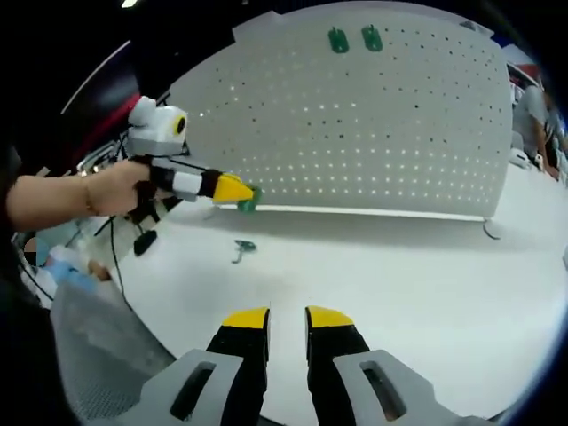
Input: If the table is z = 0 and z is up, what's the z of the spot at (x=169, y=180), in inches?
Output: Approximately 7 inches
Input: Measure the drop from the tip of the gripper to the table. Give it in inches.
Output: Approximately 4 inches
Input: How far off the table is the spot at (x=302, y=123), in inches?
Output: Approximately 7 inches
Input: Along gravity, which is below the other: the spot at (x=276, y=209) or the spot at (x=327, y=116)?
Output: The spot at (x=276, y=209)
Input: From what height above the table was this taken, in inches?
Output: Approximately 9 inches
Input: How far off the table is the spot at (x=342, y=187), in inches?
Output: Approximately 2 inches
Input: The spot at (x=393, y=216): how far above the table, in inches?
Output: Approximately 0 inches
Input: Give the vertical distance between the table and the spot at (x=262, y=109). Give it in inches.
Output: Approximately 9 inches
